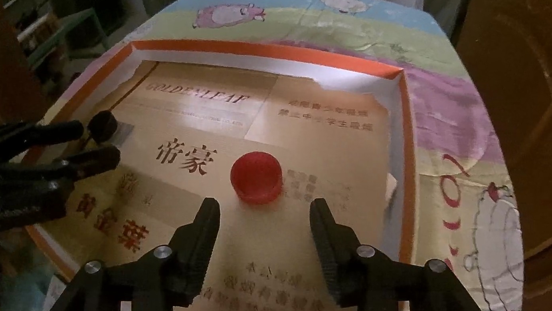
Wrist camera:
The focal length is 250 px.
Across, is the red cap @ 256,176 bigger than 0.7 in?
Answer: yep
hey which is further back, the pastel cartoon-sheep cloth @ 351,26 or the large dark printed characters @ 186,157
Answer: the pastel cartoon-sheep cloth
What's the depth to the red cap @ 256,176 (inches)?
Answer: 5.7 in
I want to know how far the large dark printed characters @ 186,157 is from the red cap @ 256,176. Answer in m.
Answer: 0.058 m
